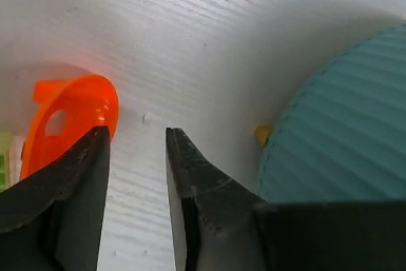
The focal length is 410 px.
how far the teal dish seen at (x=390, y=118) from gripper fingers
[centimeters]
=> 8.2
